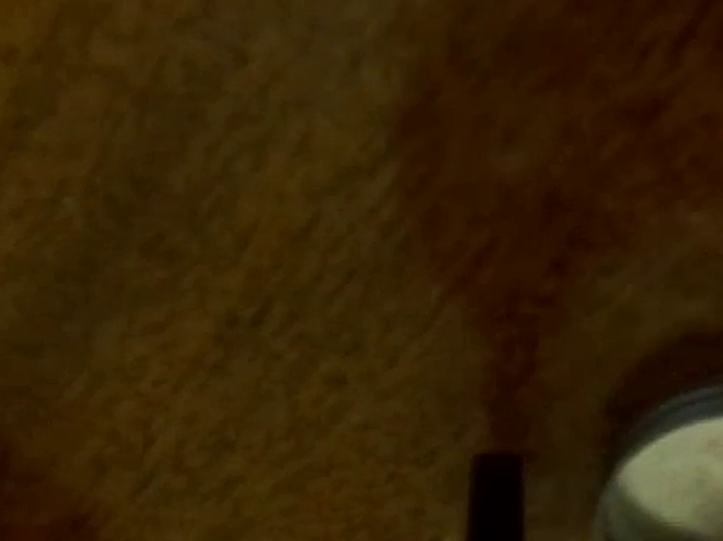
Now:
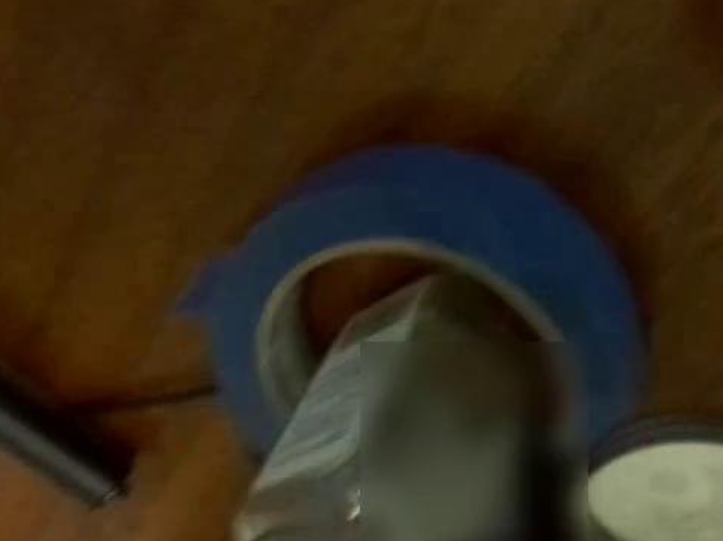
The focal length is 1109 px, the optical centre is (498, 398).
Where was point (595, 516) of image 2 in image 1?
moved
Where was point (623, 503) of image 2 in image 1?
moved
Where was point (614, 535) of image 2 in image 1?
moved
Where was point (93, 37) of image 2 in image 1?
out of view
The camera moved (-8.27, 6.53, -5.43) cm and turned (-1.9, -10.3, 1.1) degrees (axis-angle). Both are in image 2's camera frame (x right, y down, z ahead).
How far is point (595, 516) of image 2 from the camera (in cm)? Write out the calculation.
Same point in image 1: it moved, so can't triangulate
Depth by eye ≈ 17.3 cm
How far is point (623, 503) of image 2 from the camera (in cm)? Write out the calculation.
Same point in image 1: it moved, so can't triangulate
Depth by eye ≈ 17.0 cm
